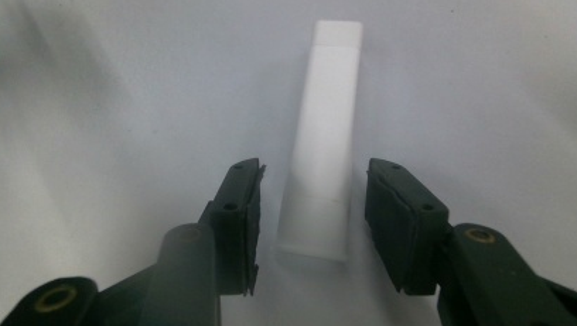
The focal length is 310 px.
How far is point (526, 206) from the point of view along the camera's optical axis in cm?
11.1

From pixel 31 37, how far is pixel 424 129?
0.679 ft

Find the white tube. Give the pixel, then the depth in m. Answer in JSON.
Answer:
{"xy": [324, 136], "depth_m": 0.105}

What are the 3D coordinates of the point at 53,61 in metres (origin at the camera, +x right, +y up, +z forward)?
(-0.124, 0.054, 0.160)

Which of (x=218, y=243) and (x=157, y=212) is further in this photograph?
(x=157, y=212)

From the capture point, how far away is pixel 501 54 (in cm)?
12.5

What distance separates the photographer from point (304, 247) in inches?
3.70

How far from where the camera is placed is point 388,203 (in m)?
0.082

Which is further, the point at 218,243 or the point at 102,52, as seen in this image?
the point at 102,52

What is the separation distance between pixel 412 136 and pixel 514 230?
0.049 metres

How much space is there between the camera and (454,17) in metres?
0.132

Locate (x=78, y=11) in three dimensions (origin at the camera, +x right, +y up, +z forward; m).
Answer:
(-0.115, 0.083, 0.166)

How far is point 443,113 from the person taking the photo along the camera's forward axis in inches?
4.85

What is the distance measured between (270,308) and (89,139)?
0.114 meters

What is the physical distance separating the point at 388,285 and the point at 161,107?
0.402 feet

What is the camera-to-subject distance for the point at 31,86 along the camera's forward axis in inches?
6.20

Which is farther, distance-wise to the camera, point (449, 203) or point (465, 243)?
point (449, 203)

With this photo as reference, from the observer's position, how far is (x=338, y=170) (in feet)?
0.336
